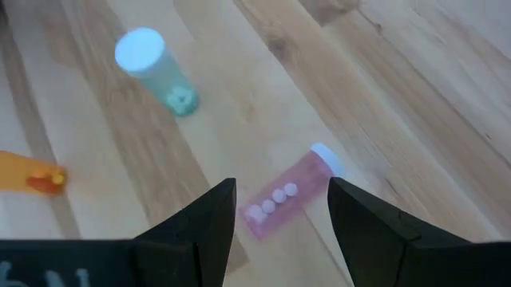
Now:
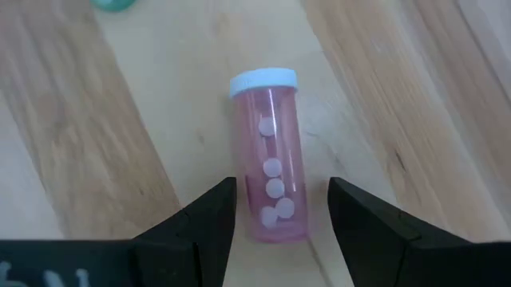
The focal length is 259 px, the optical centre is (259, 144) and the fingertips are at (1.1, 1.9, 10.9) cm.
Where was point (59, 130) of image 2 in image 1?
[158, 192]
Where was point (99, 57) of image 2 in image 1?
[178, 143]
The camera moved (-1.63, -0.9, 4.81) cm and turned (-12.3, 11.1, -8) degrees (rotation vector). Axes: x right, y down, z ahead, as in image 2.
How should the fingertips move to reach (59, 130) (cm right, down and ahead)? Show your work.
In image 1: (158, 192)
Lens distortion: small
Without the rotation = (158, 192) rotated by (12.3, -11.1, 8) degrees = (94, 118)
Parallax in x = 94 - 59 = 35 px
Pixels from centre = 94 - 259 = -165 px
Depth = (focal length × move right - pixels from centre × move ahead) / parallax = (259 × (-1.63) - (-165) × 4.81) / 35 = (-422.17 - (-793.65)) / 35 = 371.48 / 35 = 10.6 cm
Right of the camera = (x - centre x) × depth / focal length = (59 - 259) × 10.6 / 259 = -8.2 cm
Down from the camera = (y - centre y) × depth / focal length = (130 - 144) × 10.6 / 259 = -0.6 cm
Offset = (right, down, depth) - fingertips = (-8.2, -0.6, 10.6) - (1.1, 1.9, 10.9) = (-9.3, -2.5, -0.3) cm
Between the fingers? no
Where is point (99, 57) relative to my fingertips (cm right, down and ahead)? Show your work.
In image 1: (178, 143)
Lens distortion: small, but the shift is too small to rely on once the turn is undone
Estimated depth ≈ 10.2 cm
Right of the camera = (x - centre x) × depth / focal length = (99 - 259) × 10.2 / 259 = -6.3 cm
Down from the camera = (y - centre y) × depth / focal length = (57 - 144) × 10.2 / 259 = -3.4 cm
Offset = (right, down, depth) - fingertips = (-6.3, -3.4, 10.2) - (1.1, 1.9, 10.9) = (-7.4, -5.3, -0.7) cm
Between the fingers? no
